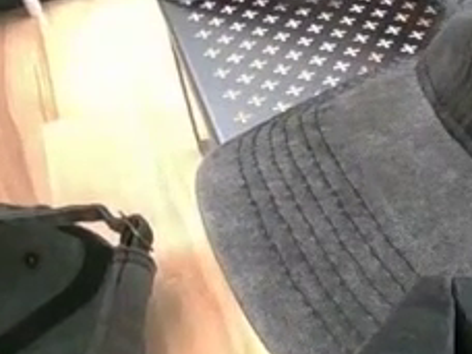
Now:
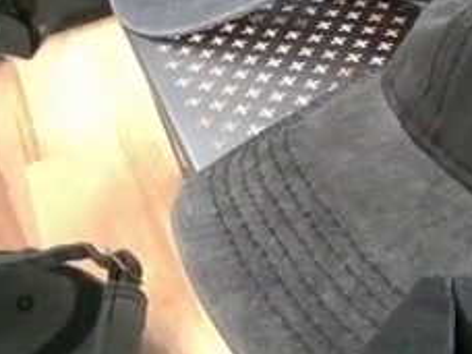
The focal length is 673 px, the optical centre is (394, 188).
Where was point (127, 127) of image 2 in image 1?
[146, 94]
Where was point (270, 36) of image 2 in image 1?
[305, 13]
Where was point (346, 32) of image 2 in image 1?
[382, 16]
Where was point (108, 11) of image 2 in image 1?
out of view
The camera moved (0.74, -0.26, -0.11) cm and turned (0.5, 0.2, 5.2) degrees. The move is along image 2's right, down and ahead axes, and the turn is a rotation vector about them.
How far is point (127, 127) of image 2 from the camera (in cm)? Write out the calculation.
Match in image 1: (146, 94)
Lens distortion: small
Corrected for the turn = (146, 94) rotated by (-0.5, -0.2, -5.2) degrees = (136, 123)
Parallax in x = 136 - 127 = 9 px, too small to triangulate
Estimated depth ≈ 49.7 cm
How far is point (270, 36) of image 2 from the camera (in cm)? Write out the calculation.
Match in image 1: (305, 13)
Lens distortion: small
Corrected for the turn = (305, 13) rotated by (-0.5, -0.2, -5.2) degrees = (288, 28)
Parallax in x = 288 - 270 = 18 px
Pixels from centre = 288 - 394 = -106 px
Depth = (focal length · move right - pixels from centre · move ahead) / parallax = (673 · 0.74 - (-106) · (-0.11)) / 18 = (498.02 - 11.66) / 18 = 486.36 / 18 = 27.0 cm
